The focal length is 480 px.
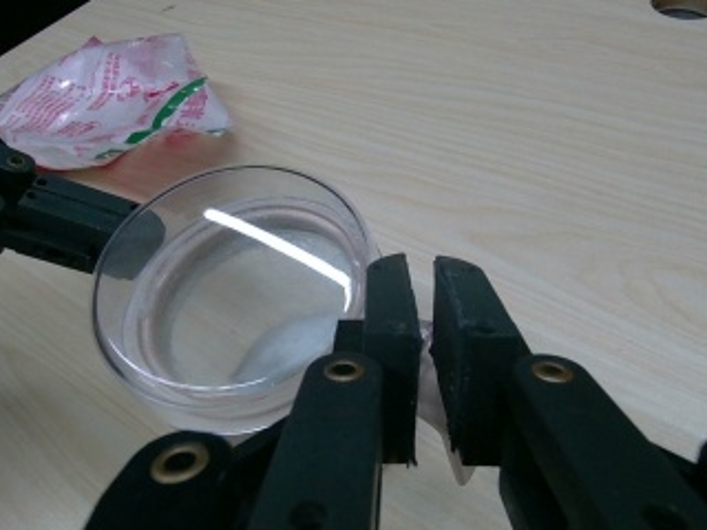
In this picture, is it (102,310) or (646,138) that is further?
(646,138)

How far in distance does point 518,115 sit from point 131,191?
25.9 centimetres

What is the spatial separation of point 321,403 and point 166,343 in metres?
0.09

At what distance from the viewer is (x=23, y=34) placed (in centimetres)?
56.1

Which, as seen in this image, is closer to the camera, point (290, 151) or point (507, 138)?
point (507, 138)

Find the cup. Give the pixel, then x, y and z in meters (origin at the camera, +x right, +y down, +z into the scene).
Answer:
(171, 387), at (-0.042, 0.029, 0.114)

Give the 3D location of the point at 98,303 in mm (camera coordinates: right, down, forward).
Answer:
(-65, 10, 125)

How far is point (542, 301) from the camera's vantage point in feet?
0.74

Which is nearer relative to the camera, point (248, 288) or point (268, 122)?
point (248, 288)

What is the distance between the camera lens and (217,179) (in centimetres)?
14.9

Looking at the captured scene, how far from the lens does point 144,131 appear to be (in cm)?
26.7

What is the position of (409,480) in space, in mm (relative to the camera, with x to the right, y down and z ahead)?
(23, 86, 190)

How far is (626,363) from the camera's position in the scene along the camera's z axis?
200mm

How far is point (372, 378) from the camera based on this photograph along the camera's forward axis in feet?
0.22

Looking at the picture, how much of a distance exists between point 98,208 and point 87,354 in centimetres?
13.2

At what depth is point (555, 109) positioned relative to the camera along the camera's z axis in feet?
0.99

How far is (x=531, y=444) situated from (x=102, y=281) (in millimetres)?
115

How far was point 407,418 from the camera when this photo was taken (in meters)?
0.08
